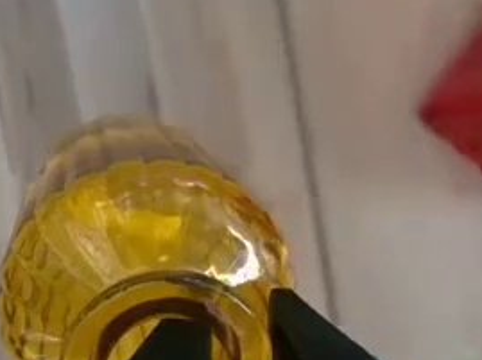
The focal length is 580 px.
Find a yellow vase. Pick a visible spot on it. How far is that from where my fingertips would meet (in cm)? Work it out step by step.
Where the fingertips would meet: pixel (232, 319), depth ≈ 10.9 cm
Yellow vase: pixel (147, 244), depth ≈ 10.6 cm
Forward = object depth - fingertip depth = 10.6 - 10.9 = -0.3 cm
Right of the fingertips ≈ -1.6 cm
Down from the fingertips ≈ -1.4 cm
Straight-line distance = √(forward² + right² + down²) = √((-0.3)² + (-1.6)² + (-1.4)²) = 2.1 cm
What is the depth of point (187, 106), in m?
0.324
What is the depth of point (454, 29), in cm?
18.2
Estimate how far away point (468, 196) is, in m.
0.188
